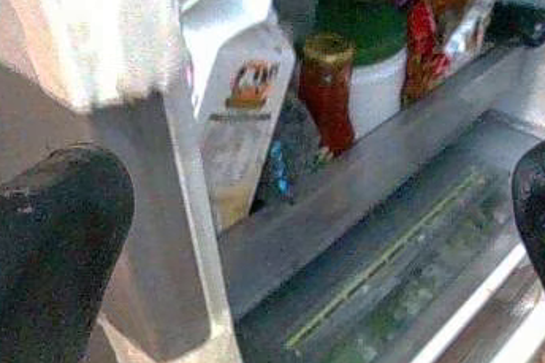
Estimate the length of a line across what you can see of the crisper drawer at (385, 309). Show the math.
Real span: about 12.9 cm
Opposite edges: (322, 253), (439, 357)
Span in pixels = sqrt((439 - 322)^2 + (357 - 253)^2) = 157 px
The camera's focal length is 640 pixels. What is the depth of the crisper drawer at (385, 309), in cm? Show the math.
Depth = focal length * real span / span in pixels = 640 * 12.9 / 157 = 52.6 cm
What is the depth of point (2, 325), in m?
0.061
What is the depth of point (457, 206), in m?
0.617
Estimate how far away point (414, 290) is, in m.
0.551
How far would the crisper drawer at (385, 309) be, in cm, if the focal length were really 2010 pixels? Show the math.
Depth = focal length * real span / span in pixels = 2010 * 12.9 / 157 = 165.2 cm
